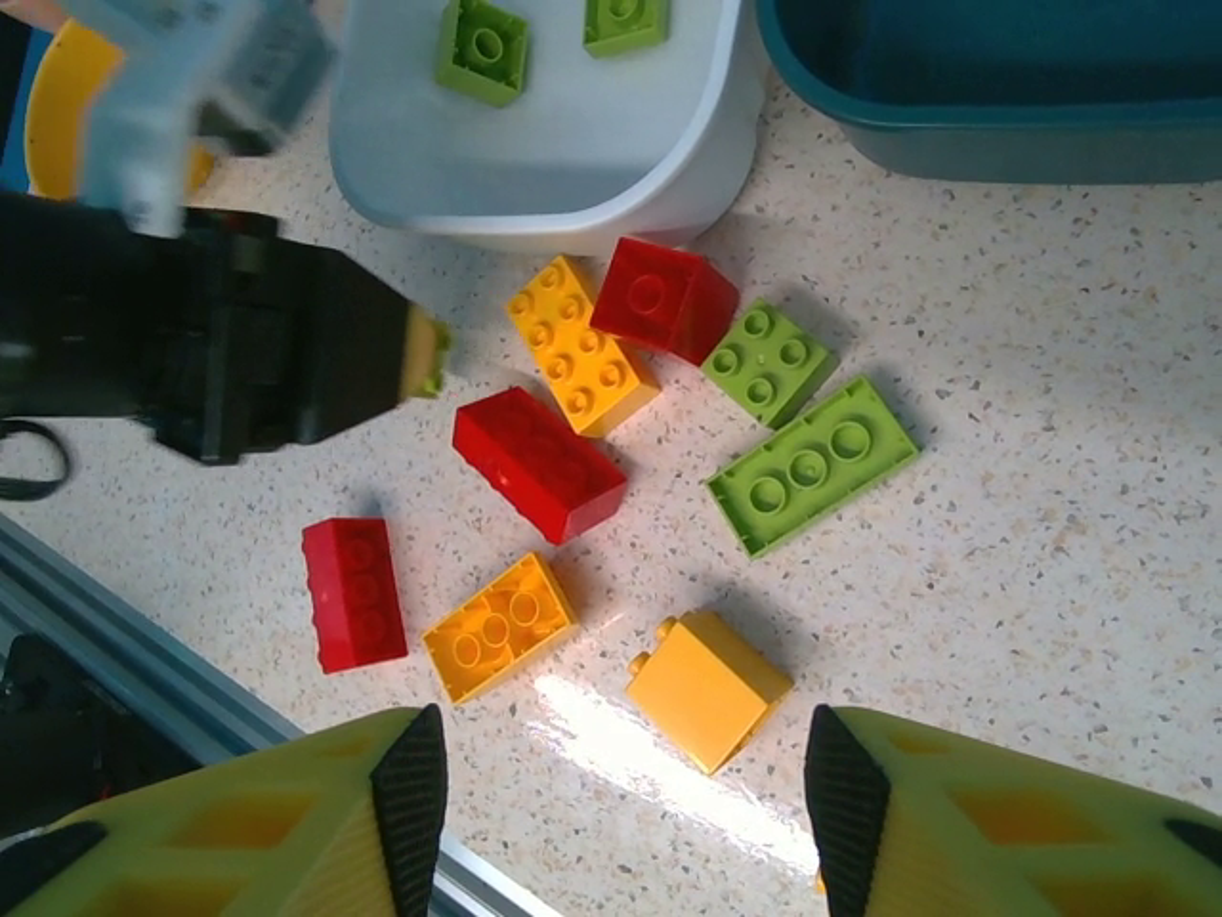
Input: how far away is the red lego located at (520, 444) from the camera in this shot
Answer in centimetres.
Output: 27.6
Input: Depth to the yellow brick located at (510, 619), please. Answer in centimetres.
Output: 28.4
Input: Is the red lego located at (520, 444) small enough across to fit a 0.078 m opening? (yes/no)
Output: yes
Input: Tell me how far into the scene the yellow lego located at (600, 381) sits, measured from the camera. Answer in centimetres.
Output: 27.0
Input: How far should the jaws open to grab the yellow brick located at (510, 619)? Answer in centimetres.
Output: 3.1
